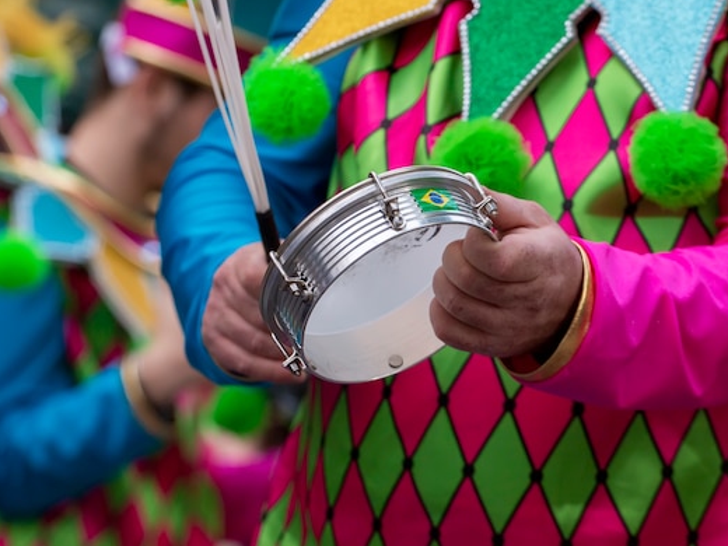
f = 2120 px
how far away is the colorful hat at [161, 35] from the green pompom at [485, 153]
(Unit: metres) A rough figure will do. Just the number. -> 1.3
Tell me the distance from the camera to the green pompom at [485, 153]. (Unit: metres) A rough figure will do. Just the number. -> 1.4
